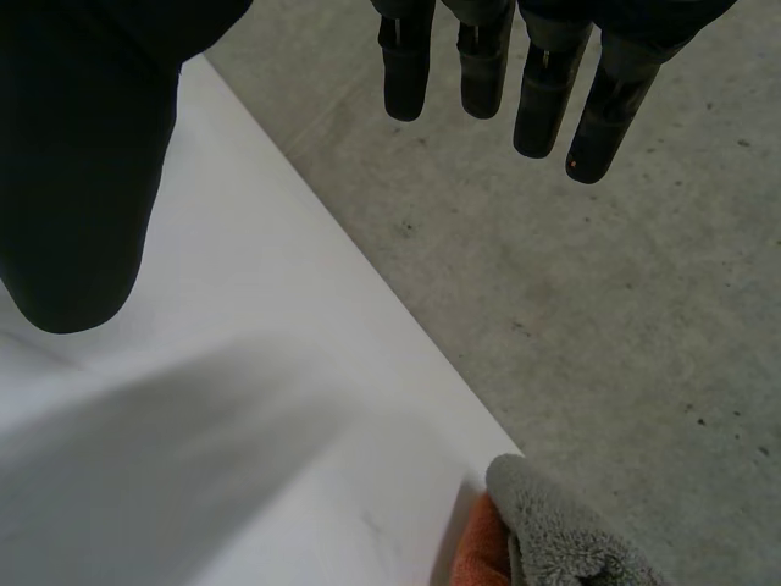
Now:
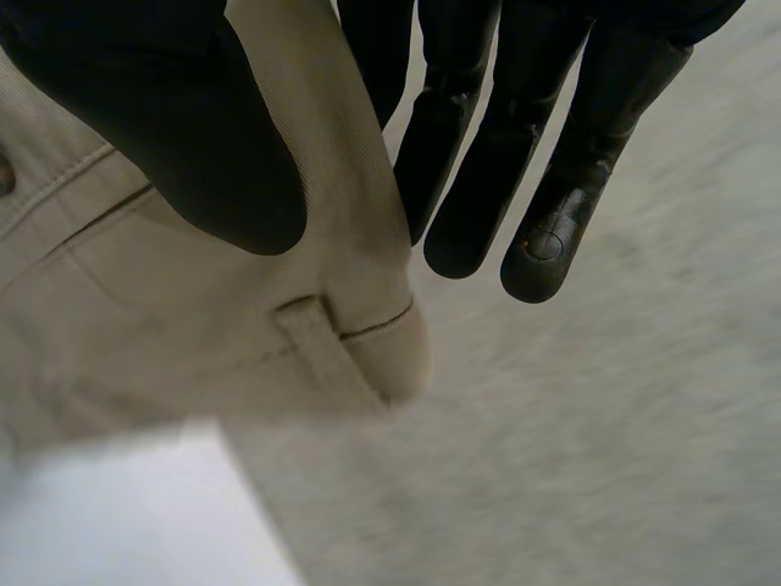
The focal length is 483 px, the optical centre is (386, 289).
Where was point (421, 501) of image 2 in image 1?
[566, 287]
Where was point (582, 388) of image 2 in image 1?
[733, 161]
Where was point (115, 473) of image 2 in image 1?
[309, 265]
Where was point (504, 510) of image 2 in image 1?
[650, 287]
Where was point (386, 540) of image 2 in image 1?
[533, 326]
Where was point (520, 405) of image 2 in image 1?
[665, 187]
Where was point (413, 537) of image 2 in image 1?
[560, 321]
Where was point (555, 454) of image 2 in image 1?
[702, 229]
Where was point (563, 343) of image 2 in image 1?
[712, 118]
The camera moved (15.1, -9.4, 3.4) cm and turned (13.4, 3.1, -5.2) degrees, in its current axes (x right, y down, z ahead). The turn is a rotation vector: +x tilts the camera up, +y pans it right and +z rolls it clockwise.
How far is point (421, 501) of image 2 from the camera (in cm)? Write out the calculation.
Match in image 1: (566, 287)
Lens distortion: small
Corrected for the turn = (566, 287) rotated by (-13.4, -3.1, 5.2) degrees = (536, 416)
Parallax in x = 536 - 421 = 115 px
Pixels from centre = 536 - 386 = 150 px
Depth = (focal length * move right - pixels from centre * move ahead) / parallax = (483 * 15.1 - 150 * 3.4) / 115 = (7293.3 - 510) / 115 = 6783.3 / 115 = 59.0 cm
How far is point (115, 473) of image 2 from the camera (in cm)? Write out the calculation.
Match in image 1: (309, 265)
Lens distortion: small
Corrected for the turn = (309, 265) rotated by (-13.4, -3.1, 5.2) degrees = (278, 371)
Parallax in x = 278 - 115 = 163 px
Pixels from centre = 278 - 386 = -108 px
Depth = (focal length * move right - pixels from centre * move ahead) / parallax = (483 * 15.1 - (-108) * 3.4) / 163 = (7293.3 - (-367.2)) / 163 = 7660.5 / 163 = 47.0 cm
